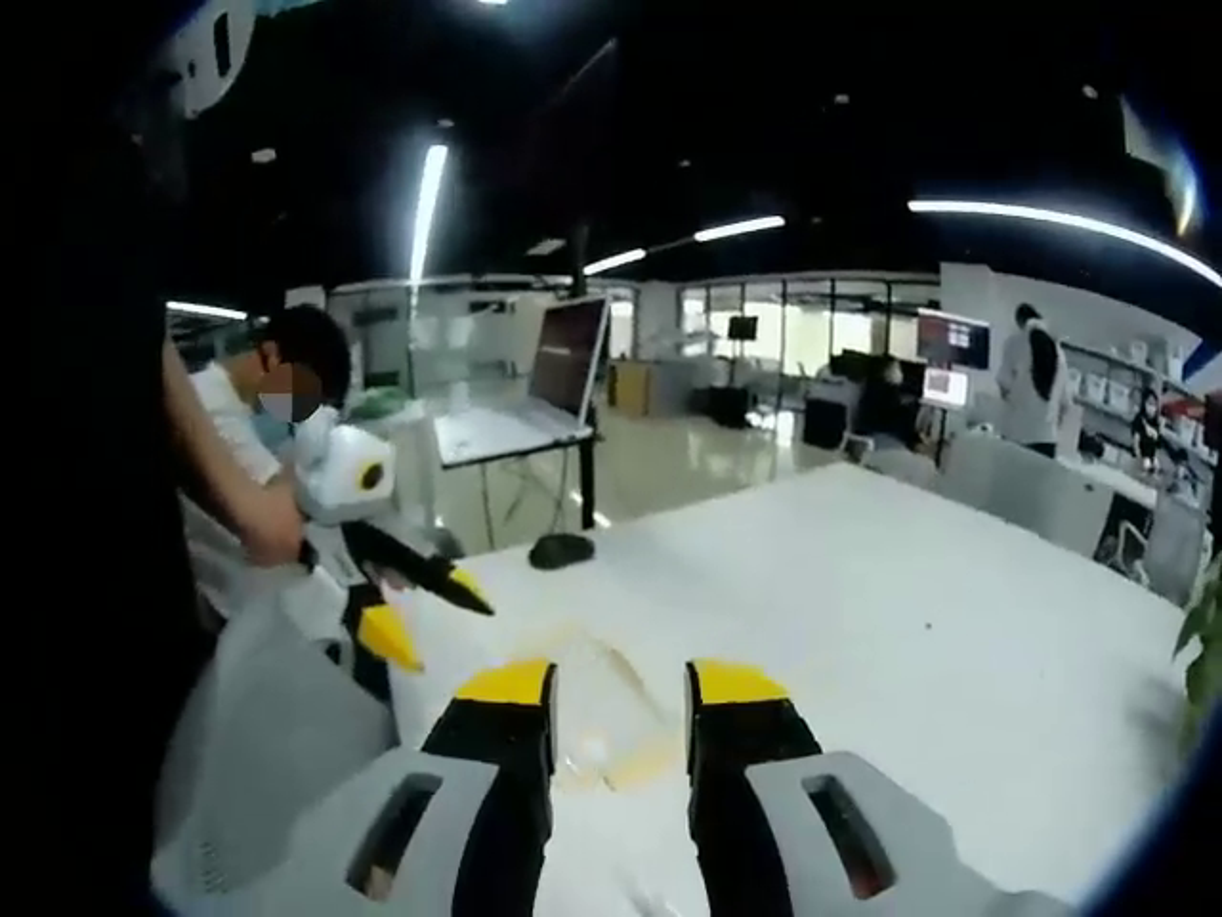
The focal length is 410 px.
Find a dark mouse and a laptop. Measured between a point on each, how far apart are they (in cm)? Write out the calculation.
Dark mouse: pixel (562, 549), depth ≈ 57.2 cm
Laptop: pixel (478, 434), depth ≈ 73.4 cm
Offset in the image plane ≈ 25.8 cm
Depth offset = 73.4 - 57.2 = 16.2 cm
Distance = sqrt(offset in the image plane^2 + depth offset^2) = sqrt(25.8^2 + 16.2^2) = 30.5 cm
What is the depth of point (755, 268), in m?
4.876
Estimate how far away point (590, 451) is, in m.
0.922
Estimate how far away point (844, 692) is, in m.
0.324
